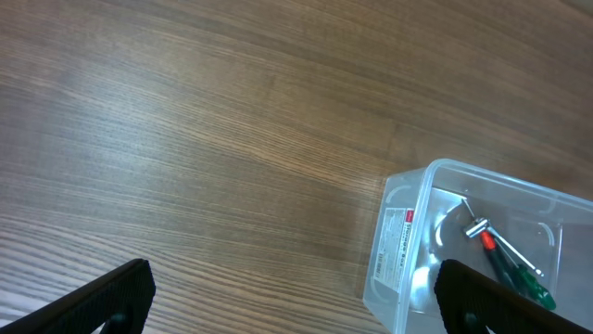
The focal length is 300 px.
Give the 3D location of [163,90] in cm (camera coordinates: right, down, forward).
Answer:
(-14.3, -8.4, 32.2)

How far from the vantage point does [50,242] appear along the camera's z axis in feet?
0.946

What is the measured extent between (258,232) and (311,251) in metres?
0.065

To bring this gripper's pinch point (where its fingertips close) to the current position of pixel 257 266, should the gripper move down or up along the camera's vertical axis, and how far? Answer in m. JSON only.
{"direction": "down", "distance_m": 0.074}

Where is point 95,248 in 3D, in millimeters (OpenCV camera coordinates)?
(-200, 80, 297)

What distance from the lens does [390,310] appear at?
0.923ft

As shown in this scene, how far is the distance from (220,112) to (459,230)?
1.098ft

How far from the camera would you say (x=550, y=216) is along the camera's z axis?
1.358ft

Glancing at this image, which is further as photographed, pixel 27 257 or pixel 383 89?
pixel 383 89

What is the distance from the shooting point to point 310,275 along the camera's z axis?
343 mm

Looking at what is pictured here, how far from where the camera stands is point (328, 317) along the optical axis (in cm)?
34.5

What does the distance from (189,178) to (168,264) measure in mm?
92

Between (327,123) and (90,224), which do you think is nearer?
(90,224)

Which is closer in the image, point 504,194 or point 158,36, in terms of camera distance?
point 158,36

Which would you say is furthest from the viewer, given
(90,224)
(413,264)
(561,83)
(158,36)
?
(561,83)

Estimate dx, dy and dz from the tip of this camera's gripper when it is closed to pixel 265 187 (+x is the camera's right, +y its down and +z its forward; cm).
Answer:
(-3.4, -1.2, 24.4)

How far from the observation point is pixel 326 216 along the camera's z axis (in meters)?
0.352

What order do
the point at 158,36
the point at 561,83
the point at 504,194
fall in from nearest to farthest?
the point at 158,36
the point at 504,194
the point at 561,83

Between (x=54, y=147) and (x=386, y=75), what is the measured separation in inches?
14.94

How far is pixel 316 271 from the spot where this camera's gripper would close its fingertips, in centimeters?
26.5

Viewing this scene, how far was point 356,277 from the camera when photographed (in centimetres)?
35.5

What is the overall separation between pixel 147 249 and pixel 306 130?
213mm

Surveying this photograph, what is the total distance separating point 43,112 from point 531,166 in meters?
0.604

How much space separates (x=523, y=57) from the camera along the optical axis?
0.437m

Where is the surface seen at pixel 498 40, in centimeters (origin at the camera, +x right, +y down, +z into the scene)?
(29.0, -18.4, 42.8)

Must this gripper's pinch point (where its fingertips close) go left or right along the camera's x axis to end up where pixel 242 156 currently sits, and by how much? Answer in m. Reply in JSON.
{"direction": "left", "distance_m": 0.060}

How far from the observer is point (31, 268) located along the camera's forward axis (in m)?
0.284
